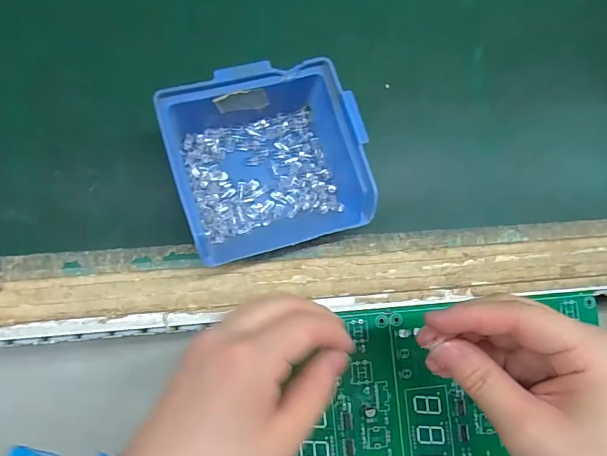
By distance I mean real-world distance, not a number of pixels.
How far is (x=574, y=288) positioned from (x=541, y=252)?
37mm

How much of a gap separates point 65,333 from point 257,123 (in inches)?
6.80

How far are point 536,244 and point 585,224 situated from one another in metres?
0.039

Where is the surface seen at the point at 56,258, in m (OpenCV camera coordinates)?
(-0.144, 0.018, 0.240)

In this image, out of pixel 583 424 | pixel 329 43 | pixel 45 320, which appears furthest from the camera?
pixel 329 43

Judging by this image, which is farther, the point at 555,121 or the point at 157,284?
the point at 555,121

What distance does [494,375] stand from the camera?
0.665 feet

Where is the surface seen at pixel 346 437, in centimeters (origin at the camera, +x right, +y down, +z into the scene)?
(2.7, 13.4, 26.1)

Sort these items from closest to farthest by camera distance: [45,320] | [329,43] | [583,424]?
[583,424] < [45,320] < [329,43]

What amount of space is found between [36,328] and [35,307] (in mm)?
13

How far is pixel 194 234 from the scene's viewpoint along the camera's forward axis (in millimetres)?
211

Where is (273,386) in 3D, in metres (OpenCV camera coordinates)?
(-0.013, 0.069, 0.177)

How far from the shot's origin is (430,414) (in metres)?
0.273

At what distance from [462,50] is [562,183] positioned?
0.387 feet

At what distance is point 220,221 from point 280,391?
4.46 inches

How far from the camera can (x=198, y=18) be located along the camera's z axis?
292mm

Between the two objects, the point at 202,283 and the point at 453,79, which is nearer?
the point at 202,283

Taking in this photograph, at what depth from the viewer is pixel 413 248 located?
0.925 ft

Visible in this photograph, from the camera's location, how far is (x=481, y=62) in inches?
12.65

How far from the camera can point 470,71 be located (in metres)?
0.319

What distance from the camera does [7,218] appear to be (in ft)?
0.802

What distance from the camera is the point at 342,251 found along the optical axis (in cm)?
27.2
